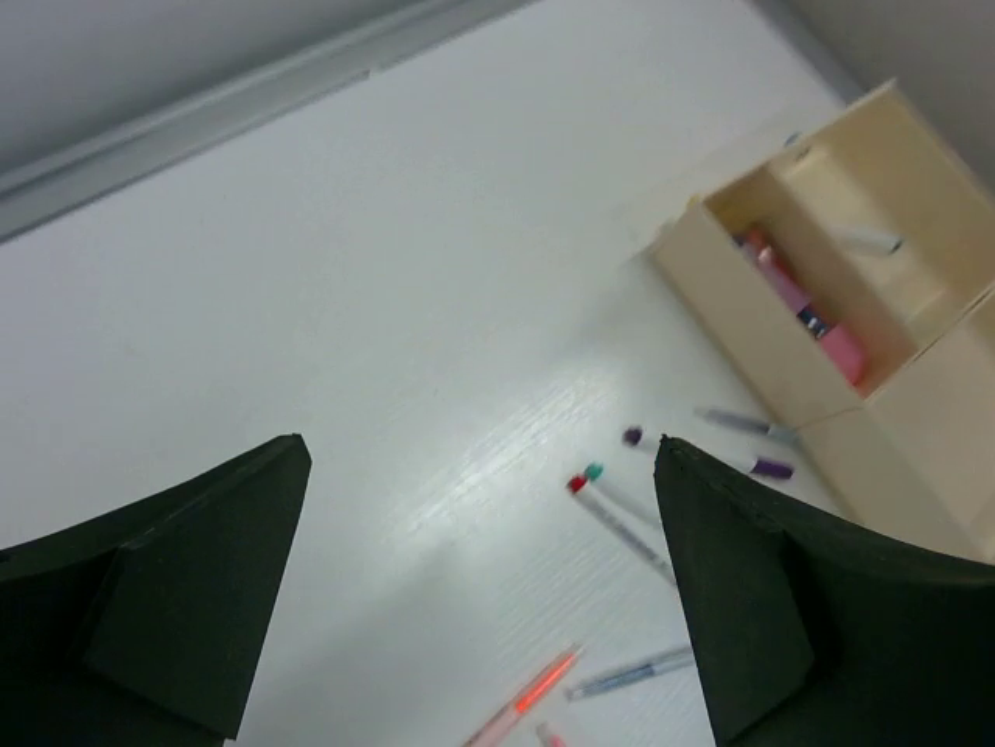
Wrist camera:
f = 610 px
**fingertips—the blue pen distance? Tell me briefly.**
Around 295 millimetres to the blue pen.

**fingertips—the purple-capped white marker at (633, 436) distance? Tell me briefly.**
Around 277 millimetres to the purple-capped white marker at (633, 436).

